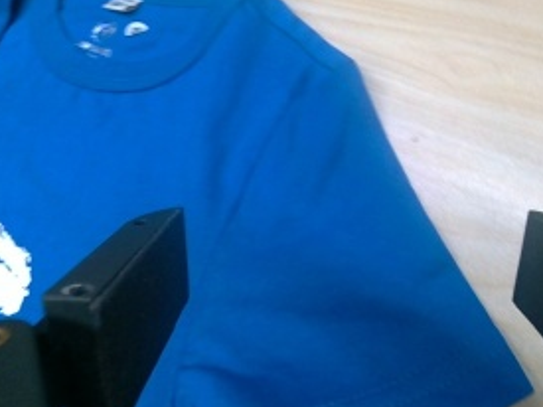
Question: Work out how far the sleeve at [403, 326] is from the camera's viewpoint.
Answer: 12.2 cm.

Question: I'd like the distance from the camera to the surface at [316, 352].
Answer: 12.5 cm.

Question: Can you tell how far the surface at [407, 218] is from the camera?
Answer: 13.5 cm.

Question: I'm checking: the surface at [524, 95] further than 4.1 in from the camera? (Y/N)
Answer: Y.

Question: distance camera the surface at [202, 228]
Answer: 15.6 cm.

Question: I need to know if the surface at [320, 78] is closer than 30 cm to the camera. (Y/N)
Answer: Y.

